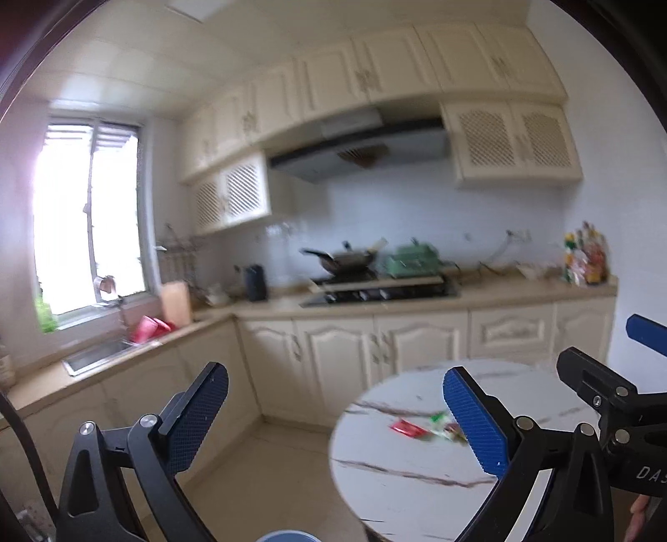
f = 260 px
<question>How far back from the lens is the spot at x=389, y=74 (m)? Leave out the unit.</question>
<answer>1.08</answer>
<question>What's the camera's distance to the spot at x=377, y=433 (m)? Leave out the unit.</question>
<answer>0.35</answer>
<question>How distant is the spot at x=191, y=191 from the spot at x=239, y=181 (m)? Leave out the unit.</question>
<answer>0.54</answer>
